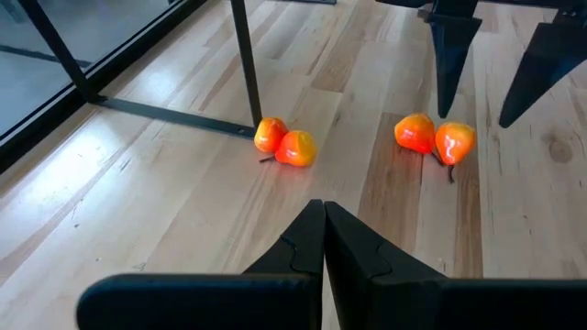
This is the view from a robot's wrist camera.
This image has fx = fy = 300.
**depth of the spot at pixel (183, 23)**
roughly 18 inches

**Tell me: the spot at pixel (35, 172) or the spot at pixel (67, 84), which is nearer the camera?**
the spot at pixel (35, 172)

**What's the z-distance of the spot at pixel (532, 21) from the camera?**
roughly 16 inches

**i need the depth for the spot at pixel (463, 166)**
roughly 10 inches

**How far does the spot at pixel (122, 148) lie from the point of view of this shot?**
roughly 11 inches

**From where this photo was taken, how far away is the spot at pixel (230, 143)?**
roughly 11 inches

